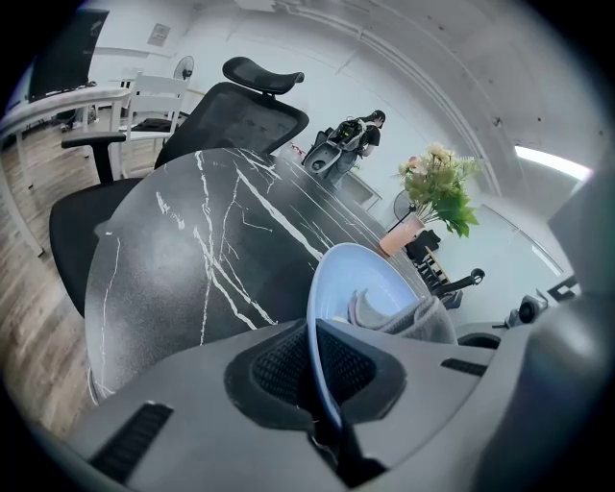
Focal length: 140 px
From the viewpoint of this shot, is the spot at pixel (332, 305) under 8 cm away? Answer in JSON.
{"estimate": false}
Find the distance between the spot at pixel (305, 114) and the camera. Use centimeters. Round it. Answer in JSON.
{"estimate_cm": 45}
What's the length of the vector from the spot at pixel (305, 114) to the spot at pixel (329, 295), in centimeters? Round it. Answer in JSON.
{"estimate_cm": 64}
From the camera, how far is the spot at pixel (303, 337), in centimeters? Round it. Answer in JSON.
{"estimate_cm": 9}
Given the spot at pixel (351, 307) and the spot at pixel (407, 191), return the one closer to the camera. Answer in JSON.
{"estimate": "spot at pixel (351, 307)"}
The spot at pixel (332, 305) and the spot at pixel (293, 170): distance, in centimeters? Round it. Answer in JSON.
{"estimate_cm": 40}
is the spot at pixel (293, 170) closer than 20 cm to the camera
Answer in JSON.
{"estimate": false}
Find the distance between the spot at pixel (329, 295) and the camera. Use centimeters. Round it. Answer in JSON.
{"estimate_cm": 14}
